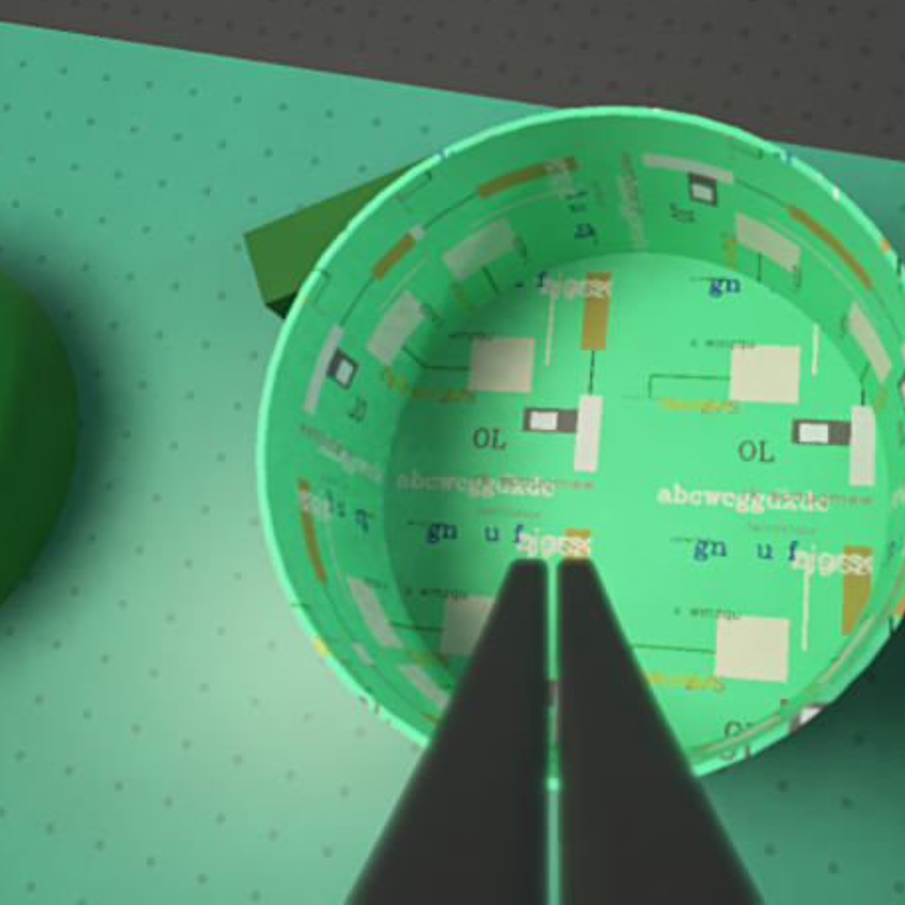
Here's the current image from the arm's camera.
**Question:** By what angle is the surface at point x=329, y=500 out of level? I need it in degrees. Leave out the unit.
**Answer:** 89

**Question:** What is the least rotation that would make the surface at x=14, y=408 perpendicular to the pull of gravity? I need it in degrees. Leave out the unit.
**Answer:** 90

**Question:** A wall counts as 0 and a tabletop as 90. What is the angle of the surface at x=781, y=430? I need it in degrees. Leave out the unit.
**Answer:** 90

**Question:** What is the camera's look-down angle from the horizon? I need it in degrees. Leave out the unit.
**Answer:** 71

